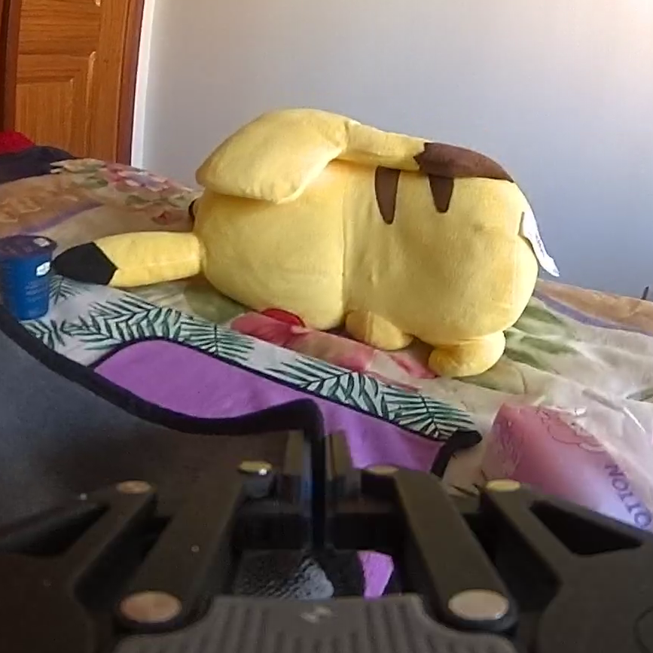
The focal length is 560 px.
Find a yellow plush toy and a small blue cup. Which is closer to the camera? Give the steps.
Yellow plush toy: pixel (324, 218), depth ~ 56.3 cm
Small blue cup: pixel (19, 258), depth ~ 45.2 cm
Depths: 45.2 < 56.3
Closer to the camera: small blue cup
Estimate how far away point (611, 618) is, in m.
0.049
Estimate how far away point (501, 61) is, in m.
1.342
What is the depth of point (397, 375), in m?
0.535
